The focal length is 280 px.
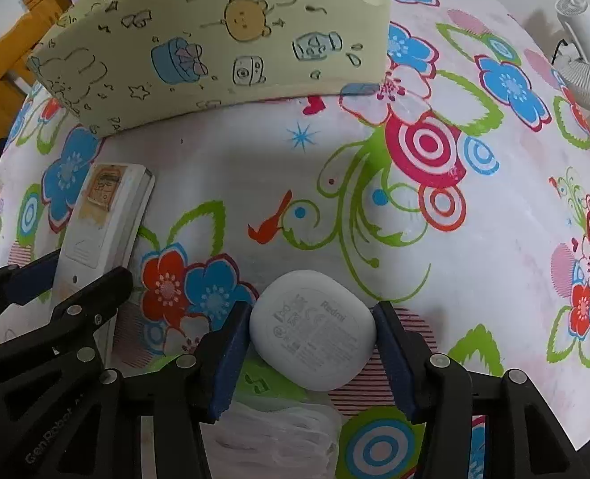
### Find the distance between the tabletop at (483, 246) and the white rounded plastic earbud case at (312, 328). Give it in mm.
about 104 millimeters

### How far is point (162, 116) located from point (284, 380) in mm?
about 170 millimeters

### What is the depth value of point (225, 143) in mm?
about 151 millimeters

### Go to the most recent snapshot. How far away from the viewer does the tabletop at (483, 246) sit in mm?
about 126 millimeters

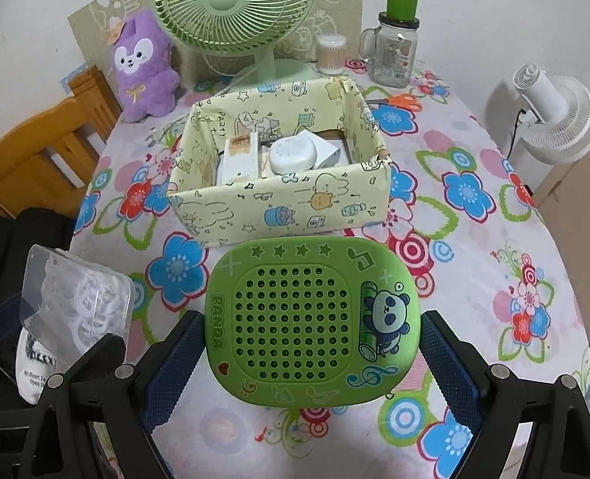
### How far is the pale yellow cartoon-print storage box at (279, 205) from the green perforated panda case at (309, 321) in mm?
about 149 millimeters

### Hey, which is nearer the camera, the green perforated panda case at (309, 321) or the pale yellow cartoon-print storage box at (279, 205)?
the green perforated panda case

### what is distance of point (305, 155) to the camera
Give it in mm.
about 287 millimeters

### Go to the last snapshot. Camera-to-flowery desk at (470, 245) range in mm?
about 274 millimeters

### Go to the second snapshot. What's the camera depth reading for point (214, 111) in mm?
about 301 millimeters

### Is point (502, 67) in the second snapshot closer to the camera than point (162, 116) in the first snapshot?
nope

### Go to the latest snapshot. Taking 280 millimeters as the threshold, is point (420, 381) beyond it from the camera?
nope

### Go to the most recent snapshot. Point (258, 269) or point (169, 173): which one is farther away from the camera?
point (169, 173)

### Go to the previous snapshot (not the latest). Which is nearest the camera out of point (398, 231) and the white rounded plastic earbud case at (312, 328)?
the white rounded plastic earbud case at (312, 328)

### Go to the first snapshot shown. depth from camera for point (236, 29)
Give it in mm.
about 96 millimeters

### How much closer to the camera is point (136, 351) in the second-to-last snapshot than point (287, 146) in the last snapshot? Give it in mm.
166 millimeters

